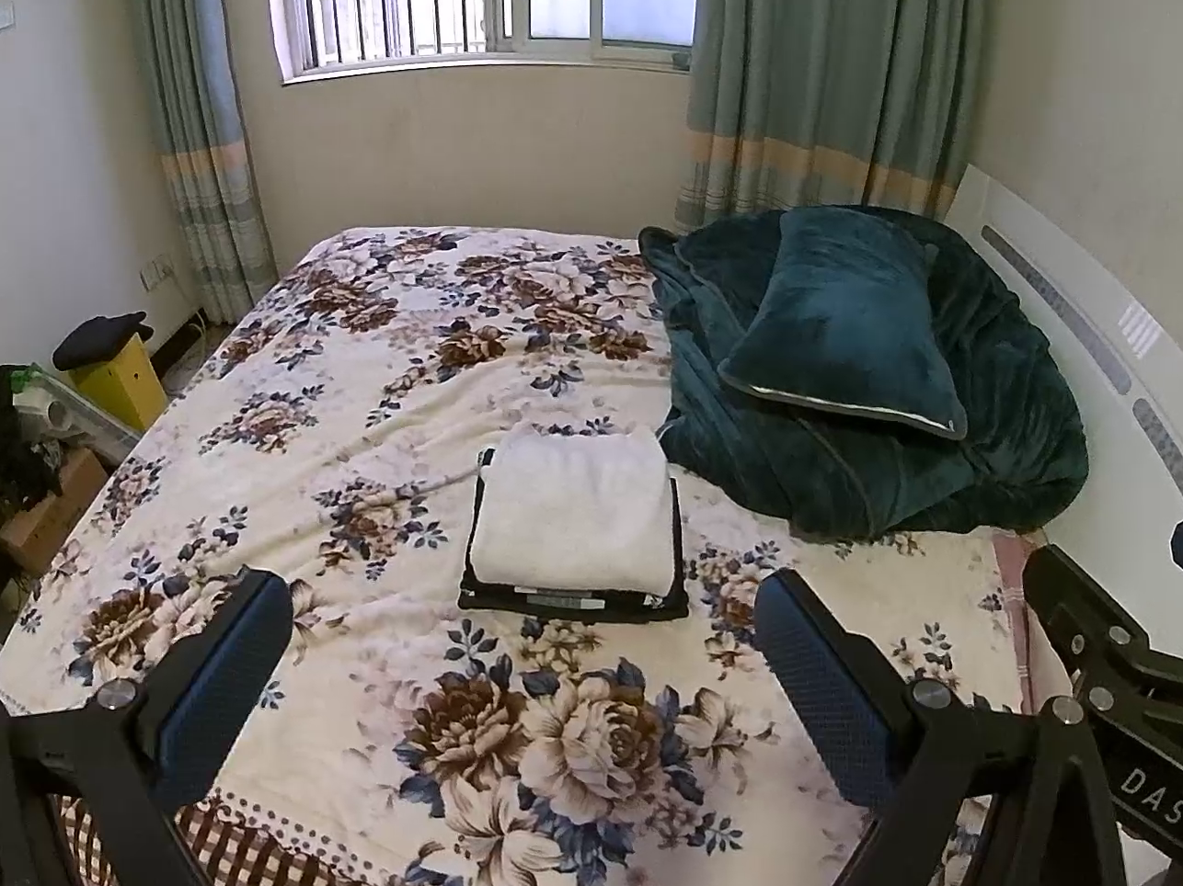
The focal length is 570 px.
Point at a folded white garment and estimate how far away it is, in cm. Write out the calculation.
Position in the image: (576, 511)
Opposite edges: (481, 504), (673, 514)
Size in the image = √((673 - 481)² + (514 - 504)²) = 192 px
Actual size ≈ 24.9 cm
Depth = focal length × actual size / size in the image = 570 × 24.9 / 192 = 73.9 cm
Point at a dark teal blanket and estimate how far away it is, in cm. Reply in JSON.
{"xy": [930, 447], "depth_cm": 71.1}
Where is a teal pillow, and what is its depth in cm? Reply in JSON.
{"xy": [847, 327], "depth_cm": 79.1}
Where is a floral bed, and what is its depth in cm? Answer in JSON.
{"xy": [369, 447], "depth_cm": 97.1}
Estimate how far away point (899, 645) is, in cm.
64.2
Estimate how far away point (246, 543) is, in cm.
81.0
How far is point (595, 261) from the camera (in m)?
1.445
